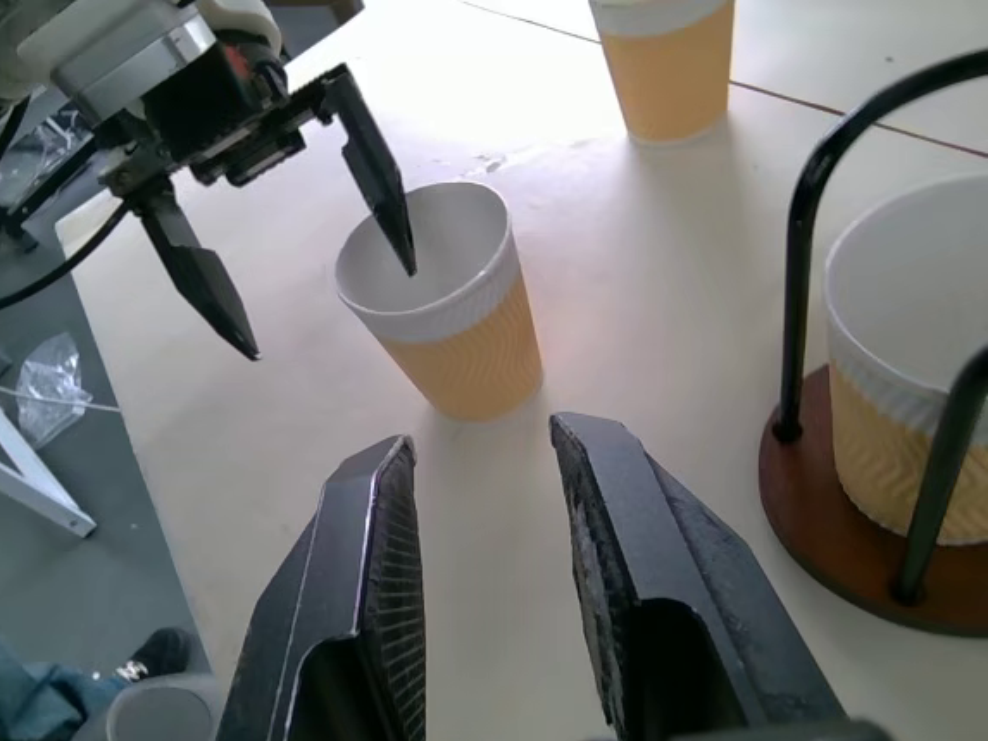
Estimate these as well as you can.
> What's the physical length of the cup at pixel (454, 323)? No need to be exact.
10 cm.
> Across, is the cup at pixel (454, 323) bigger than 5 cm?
Yes.
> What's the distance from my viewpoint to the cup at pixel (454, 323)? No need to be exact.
25 cm.
